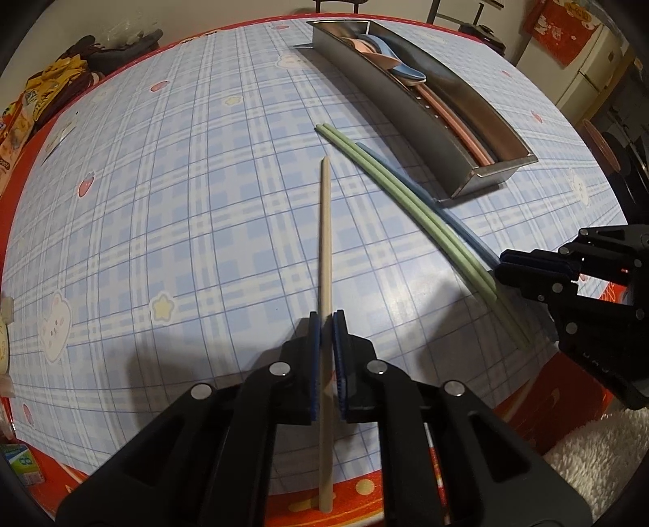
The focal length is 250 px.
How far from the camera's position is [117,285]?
4.96 inches

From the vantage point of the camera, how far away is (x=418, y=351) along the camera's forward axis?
4.93 inches

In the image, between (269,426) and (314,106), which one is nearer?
(269,426)

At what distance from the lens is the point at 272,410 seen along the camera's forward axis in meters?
0.060

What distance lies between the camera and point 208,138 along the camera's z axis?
17.0 cm

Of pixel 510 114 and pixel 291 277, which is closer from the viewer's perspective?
pixel 291 277

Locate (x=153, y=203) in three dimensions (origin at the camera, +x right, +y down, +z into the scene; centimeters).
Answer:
(-12.5, -4.2, 14.8)

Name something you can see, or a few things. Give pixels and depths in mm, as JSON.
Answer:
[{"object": "beige chopstick", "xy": [325, 227], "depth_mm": 145}]

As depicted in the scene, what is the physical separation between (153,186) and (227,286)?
10.7 centimetres

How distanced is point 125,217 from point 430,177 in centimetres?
23.3

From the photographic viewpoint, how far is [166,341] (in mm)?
118

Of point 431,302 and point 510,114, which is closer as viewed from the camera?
point 431,302

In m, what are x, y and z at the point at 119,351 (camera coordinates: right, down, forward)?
(-0.131, 0.059, 0.112)

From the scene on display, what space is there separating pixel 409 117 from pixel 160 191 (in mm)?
194

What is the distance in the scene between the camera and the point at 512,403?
0.112 metres

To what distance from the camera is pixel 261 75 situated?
20.7 centimetres

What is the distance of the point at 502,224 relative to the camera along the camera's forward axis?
0.518 ft

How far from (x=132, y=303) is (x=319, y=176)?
0.150 meters
